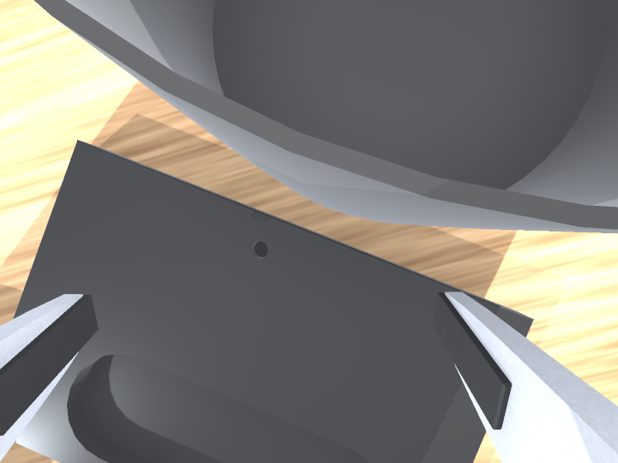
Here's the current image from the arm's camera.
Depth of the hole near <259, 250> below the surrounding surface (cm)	0.6
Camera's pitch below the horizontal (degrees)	86
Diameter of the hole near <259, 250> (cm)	0.6
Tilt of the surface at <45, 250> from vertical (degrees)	90
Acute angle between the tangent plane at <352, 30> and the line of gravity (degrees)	90
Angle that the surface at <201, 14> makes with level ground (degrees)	88
